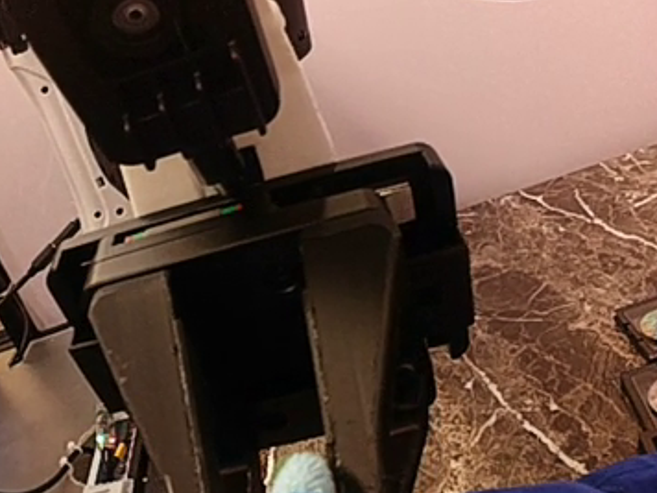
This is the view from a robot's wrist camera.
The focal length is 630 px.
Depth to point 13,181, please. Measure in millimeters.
708 mm.

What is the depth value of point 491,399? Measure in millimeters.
442 mm.

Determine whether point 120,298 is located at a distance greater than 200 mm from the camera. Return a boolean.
False

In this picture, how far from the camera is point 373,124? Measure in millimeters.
722 mm.

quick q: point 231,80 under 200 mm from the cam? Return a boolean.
True

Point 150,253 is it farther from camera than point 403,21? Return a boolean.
False

